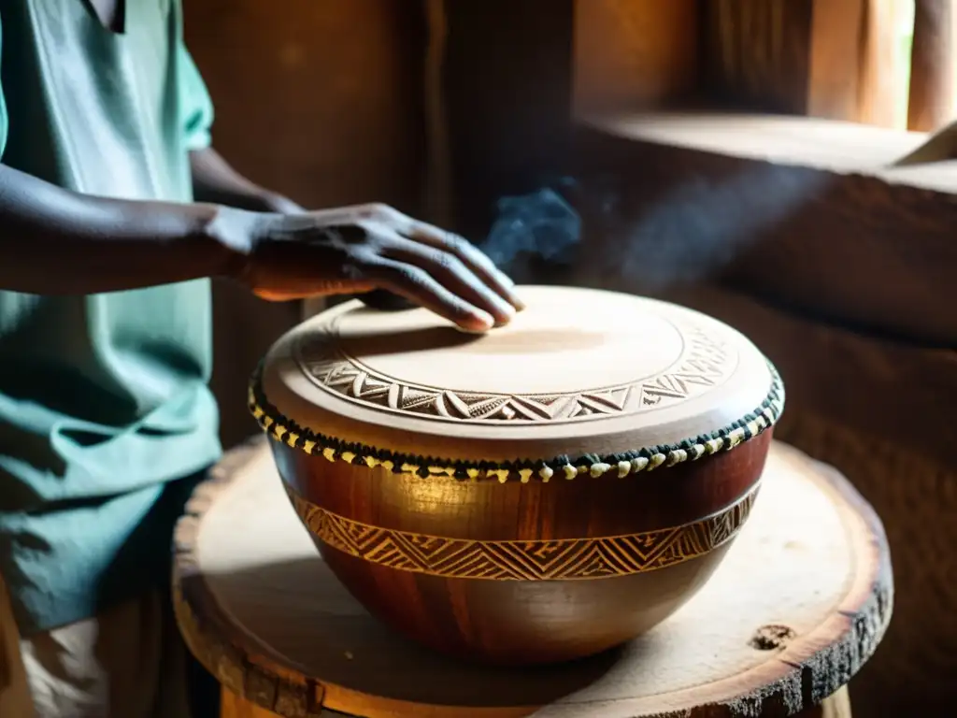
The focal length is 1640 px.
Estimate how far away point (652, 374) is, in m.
1.13
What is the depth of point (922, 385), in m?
1.54
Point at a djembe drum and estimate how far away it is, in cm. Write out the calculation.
Pixel: (521, 464)
Edges: (277, 464), (763, 467)
Apparent size = sqrt((763 - 277)^2 + (467 - 464)^2) = 486 px
Actual size: about 33.0 cm
Distance from the camera = focal length * actual size / apparent size = 1640 * 33.0 / 486 = 111.4 cm
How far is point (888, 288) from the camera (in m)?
1.58
